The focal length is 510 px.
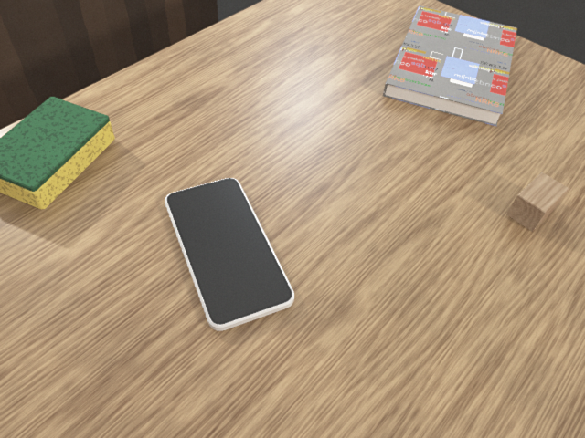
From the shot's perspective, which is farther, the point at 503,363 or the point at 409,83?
the point at 409,83

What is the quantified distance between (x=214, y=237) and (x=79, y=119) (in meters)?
0.188

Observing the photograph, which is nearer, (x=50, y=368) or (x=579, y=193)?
(x=50, y=368)

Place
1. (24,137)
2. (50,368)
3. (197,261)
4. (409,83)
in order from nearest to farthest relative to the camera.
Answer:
(50,368) < (197,261) < (24,137) < (409,83)

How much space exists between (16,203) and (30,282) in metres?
0.093

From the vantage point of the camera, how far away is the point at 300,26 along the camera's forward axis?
27.17 inches

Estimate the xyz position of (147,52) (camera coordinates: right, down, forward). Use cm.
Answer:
(-29.5, -34.0, 104.5)

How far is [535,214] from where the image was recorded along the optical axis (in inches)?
18.48

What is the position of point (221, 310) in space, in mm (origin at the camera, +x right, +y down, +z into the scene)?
(-56, 72, 403)

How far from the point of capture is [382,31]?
0.694m

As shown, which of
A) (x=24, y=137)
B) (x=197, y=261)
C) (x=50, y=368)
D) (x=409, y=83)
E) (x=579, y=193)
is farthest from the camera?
(x=409, y=83)

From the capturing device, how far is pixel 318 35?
680mm

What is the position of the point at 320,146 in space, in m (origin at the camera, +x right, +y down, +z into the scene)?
(0.029, -0.077, 0.542)

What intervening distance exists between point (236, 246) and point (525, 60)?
47.6cm

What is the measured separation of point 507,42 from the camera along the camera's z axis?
658mm

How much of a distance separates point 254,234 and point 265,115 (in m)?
0.174

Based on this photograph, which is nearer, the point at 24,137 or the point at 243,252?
the point at 243,252

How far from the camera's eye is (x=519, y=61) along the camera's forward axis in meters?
0.665

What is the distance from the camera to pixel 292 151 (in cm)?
53.5

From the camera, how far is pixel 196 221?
1.506ft

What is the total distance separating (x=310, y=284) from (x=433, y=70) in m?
0.329

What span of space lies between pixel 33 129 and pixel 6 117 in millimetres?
477

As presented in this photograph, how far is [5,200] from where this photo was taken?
47.3cm
